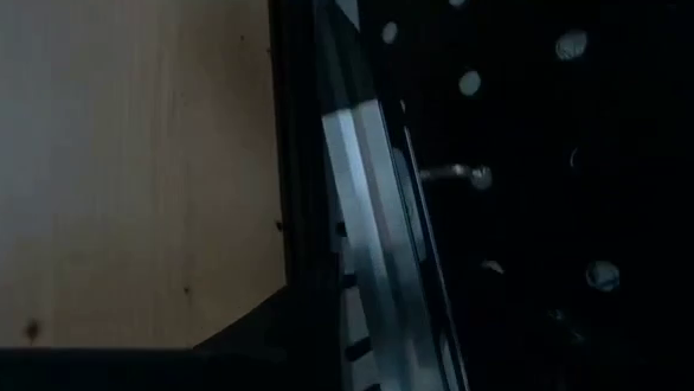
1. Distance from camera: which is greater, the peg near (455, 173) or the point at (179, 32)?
The point at (179, 32)
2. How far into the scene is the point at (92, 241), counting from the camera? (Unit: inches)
5 in
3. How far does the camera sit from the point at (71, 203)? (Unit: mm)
136 mm
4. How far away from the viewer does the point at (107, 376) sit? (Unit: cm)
4 cm
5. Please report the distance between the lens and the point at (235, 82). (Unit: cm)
18 cm
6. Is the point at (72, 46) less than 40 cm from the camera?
Yes
